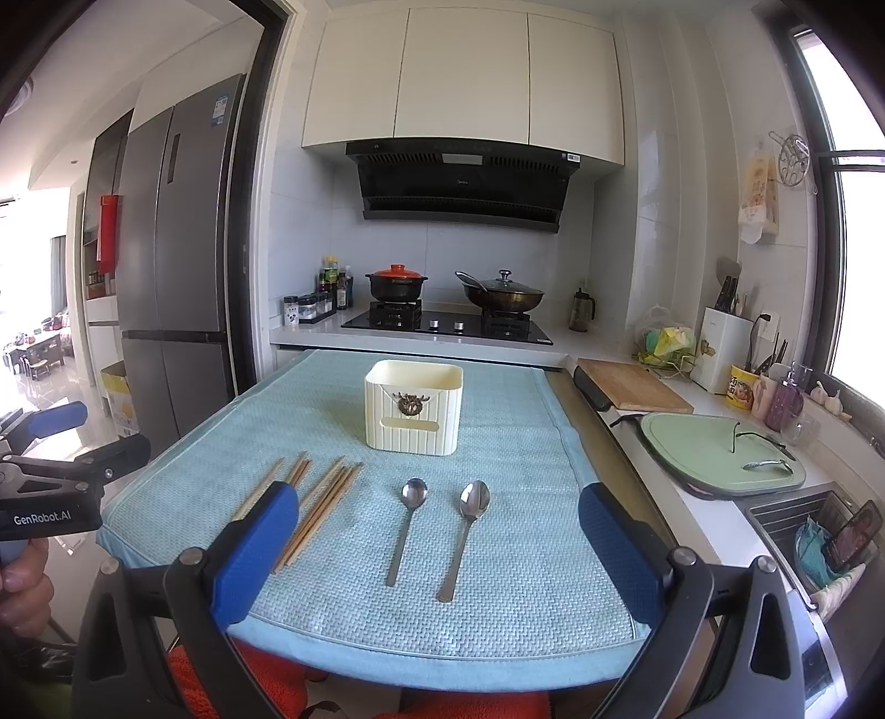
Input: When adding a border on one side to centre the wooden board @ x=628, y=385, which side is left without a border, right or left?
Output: left
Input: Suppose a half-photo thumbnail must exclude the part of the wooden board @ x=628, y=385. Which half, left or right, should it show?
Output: left
